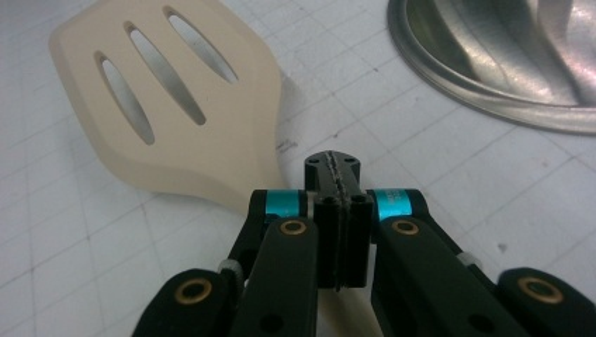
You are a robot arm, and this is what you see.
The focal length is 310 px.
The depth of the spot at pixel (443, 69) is 12.9 centimetres.
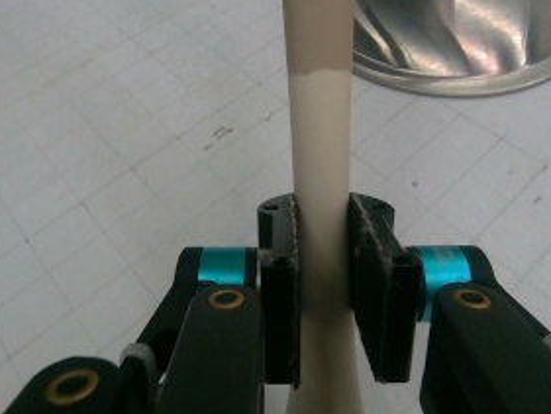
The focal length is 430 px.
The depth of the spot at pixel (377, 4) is 21.9 centimetres.
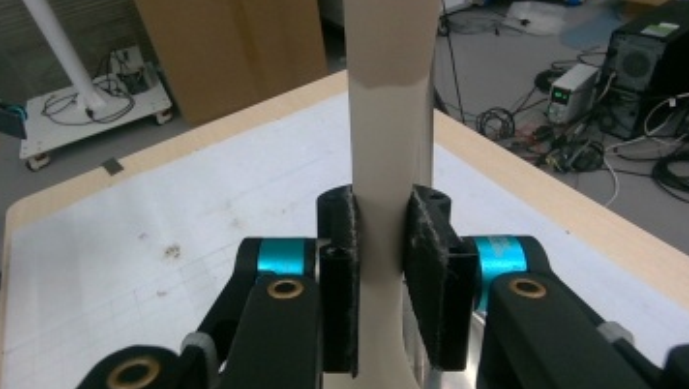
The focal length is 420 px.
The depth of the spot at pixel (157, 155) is 61.5 centimetres.
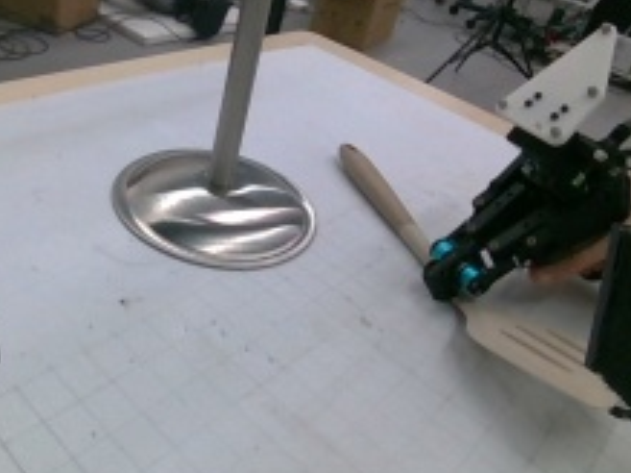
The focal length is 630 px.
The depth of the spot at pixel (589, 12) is 354.9 centimetres.
